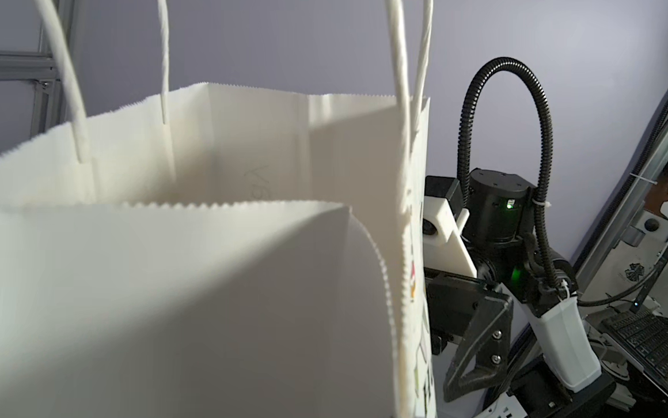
From the look of it, the spot at (316, 61) is 68.7 centimetres from the camera.
From the look of it, the spot at (84, 31) is 74.4 centimetres from the camera.
From the look of it, the spot at (451, 189) is 27.7 centimetres from the camera.
From the look of it, the spot at (580, 268) is 68.5 centimetres from the camera.
From the look of it, the spot at (220, 59) is 71.4 centimetres from the camera.
From the look of it, the spot at (569, 294) is 36.8 centimetres from the camera.
